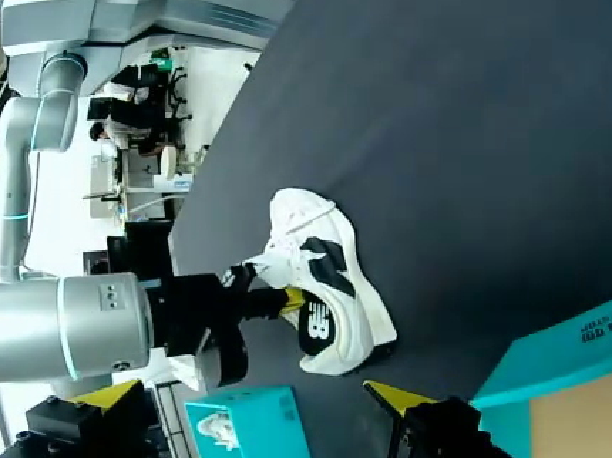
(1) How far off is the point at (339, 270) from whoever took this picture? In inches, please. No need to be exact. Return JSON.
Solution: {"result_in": 15}
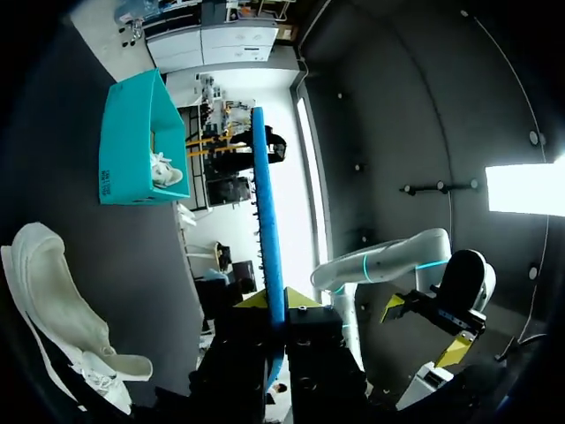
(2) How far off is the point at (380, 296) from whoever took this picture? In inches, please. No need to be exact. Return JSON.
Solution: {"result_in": 113}
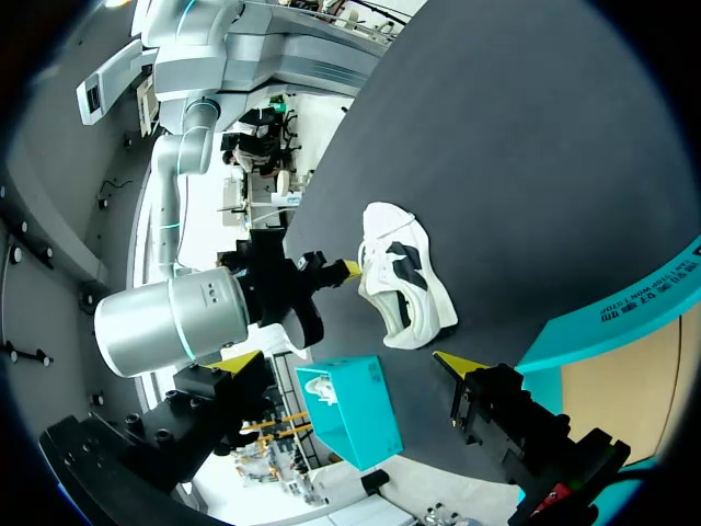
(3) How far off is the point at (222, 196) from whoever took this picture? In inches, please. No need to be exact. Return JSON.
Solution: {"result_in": 133}
